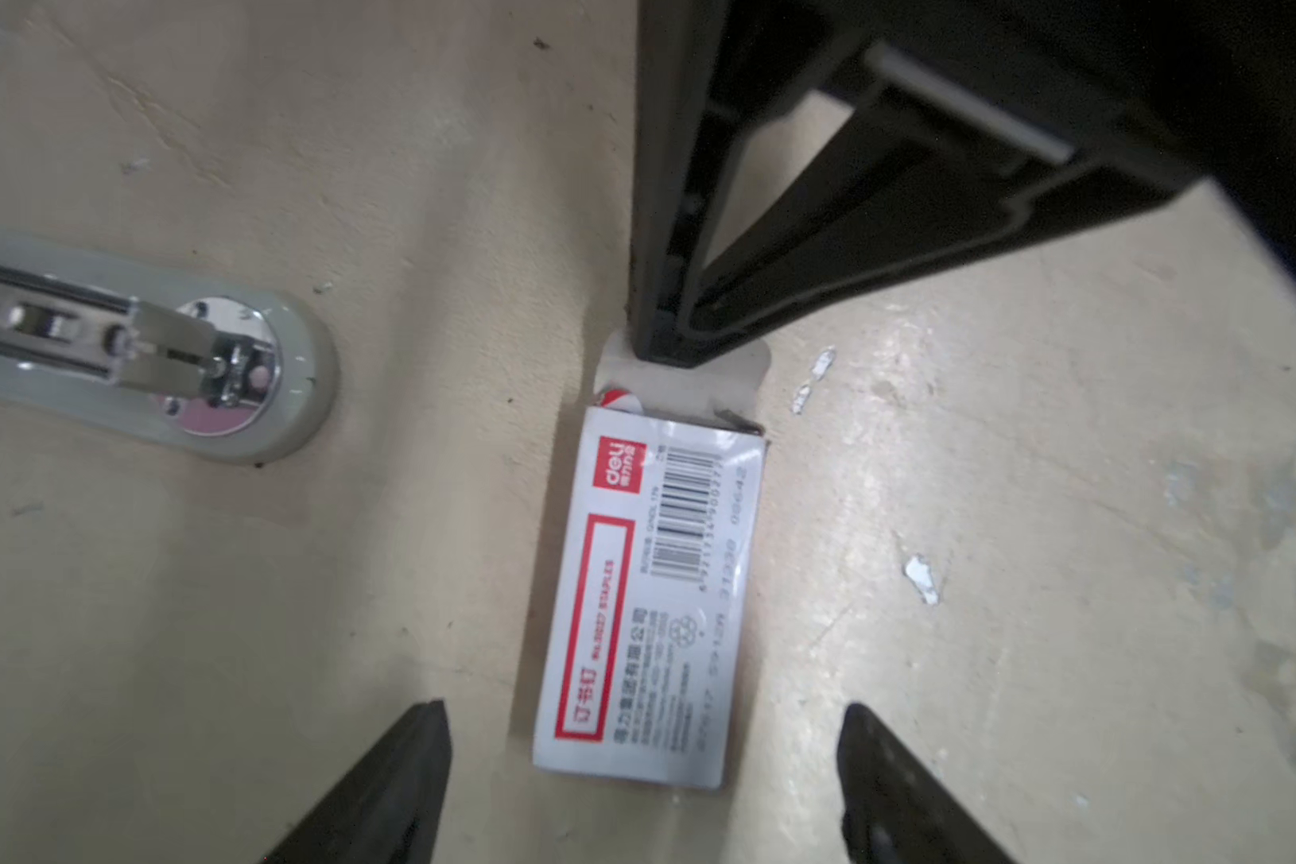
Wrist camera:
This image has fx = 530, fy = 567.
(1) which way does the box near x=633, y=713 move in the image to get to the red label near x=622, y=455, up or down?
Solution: up
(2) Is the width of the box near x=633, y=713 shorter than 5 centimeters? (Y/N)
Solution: Y
